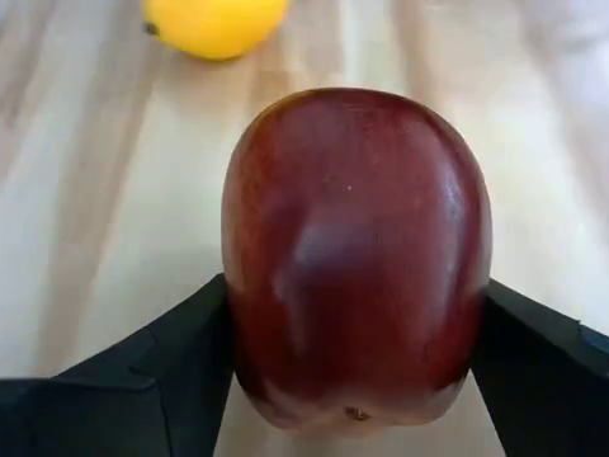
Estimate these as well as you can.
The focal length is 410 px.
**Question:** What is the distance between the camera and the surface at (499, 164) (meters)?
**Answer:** About 0.163 m.

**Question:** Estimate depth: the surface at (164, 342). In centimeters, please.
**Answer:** About 7.0 cm.

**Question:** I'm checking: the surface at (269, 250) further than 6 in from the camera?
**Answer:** Nope.

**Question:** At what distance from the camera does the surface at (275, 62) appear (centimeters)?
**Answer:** About 19.7 cm.

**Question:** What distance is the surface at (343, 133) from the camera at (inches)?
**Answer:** About 3.0 in.

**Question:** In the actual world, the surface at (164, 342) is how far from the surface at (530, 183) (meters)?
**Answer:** About 0.148 m.

